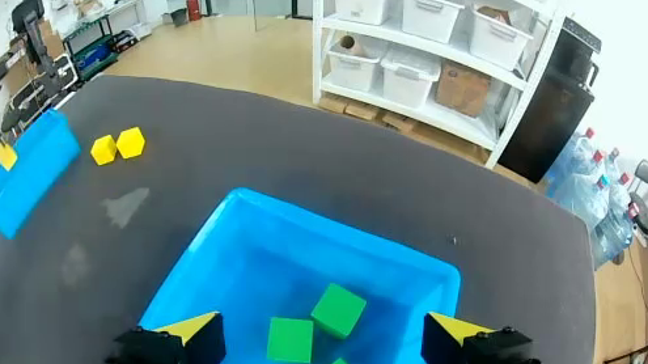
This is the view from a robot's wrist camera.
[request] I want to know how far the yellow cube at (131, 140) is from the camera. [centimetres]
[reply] 29.7 centimetres
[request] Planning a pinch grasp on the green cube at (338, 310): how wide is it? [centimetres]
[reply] 3.0 centimetres
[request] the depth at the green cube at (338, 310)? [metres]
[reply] 0.183 metres
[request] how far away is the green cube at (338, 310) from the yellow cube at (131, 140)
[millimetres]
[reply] 351 millimetres
